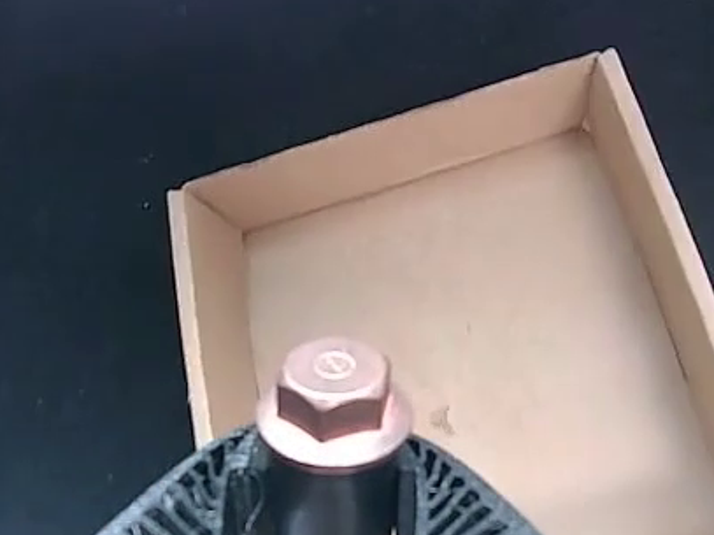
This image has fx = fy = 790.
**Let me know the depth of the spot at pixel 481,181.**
289 mm

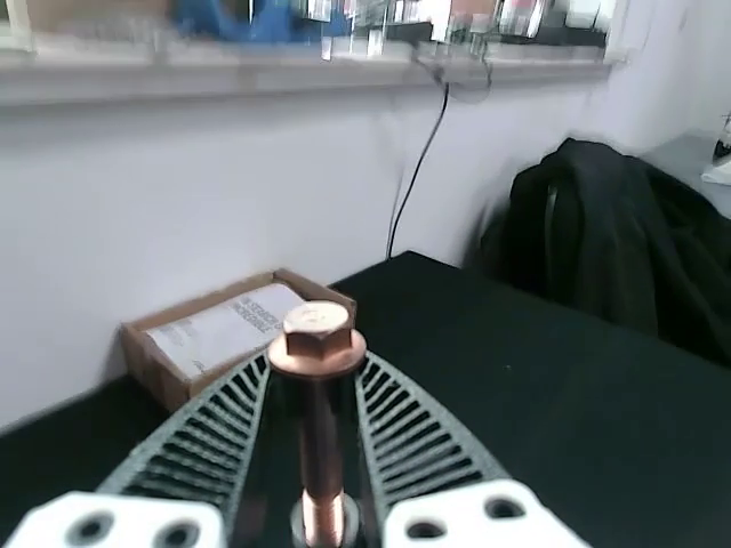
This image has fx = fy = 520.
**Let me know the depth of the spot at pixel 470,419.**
437 mm

